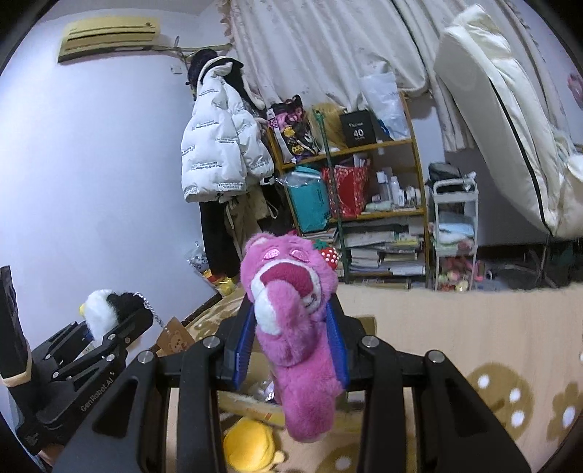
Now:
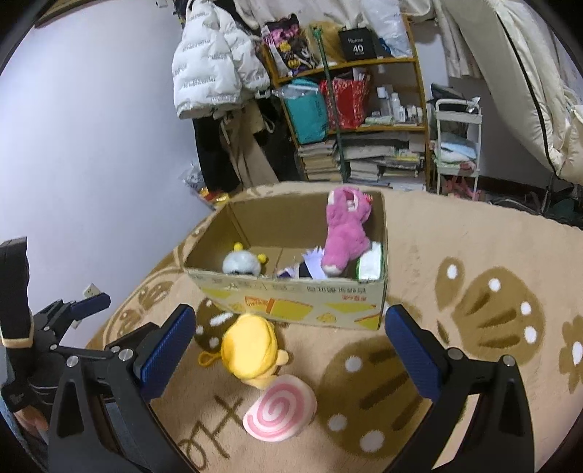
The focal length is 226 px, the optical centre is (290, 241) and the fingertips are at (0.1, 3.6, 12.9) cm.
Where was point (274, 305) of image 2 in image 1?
[271, 416]
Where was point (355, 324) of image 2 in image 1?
[347, 432]
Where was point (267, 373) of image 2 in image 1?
[264, 469]
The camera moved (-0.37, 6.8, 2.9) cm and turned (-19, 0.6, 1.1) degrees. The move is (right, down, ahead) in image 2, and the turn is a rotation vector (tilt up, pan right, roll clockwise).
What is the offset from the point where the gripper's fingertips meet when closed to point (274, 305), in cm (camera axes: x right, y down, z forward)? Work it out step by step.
Same point in image 1: (271, 416)
Lens distortion: too large to triangulate
Depth by eye ~ 26.3 cm
Right of the camera ~ -1.9 cm
Down from the camera ~ 7.7 cm
Offset = (right, down, depth) - fingertips = (-1.9, 7.7, 26.3) - (0.1, 3.6, 12.9) = (-2.0, 4.1, 13.4) cm
Between the fingers? no
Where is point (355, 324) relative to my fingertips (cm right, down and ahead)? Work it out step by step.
Same point in image 1: (347, 432)
Lens distortion: too large to triangulate
Depth by eye ~ 25.1 cm
Right of the camera ~ 7.9 cm
Down from the camera ~ 10.0 cm
Offset = (right, down, depth) - fingertips = (7.9, 10.0, 25.1) - (0.1, 3.6, 12.9) = (7.8, 6.4, 12.2) cm
Between the fingers? no
